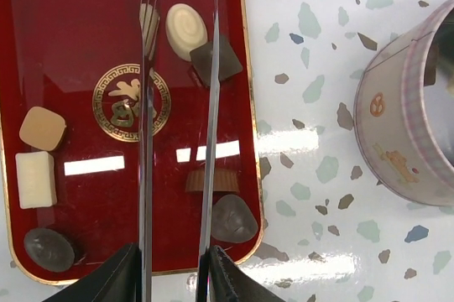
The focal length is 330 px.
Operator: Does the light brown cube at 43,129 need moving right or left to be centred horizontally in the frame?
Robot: right
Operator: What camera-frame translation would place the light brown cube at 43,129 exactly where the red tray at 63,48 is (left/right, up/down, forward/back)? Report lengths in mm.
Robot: 9 to the right; 60 up; 11 forward
